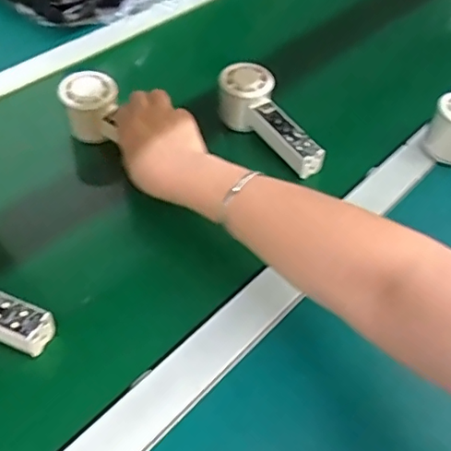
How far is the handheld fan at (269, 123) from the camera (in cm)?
61.1
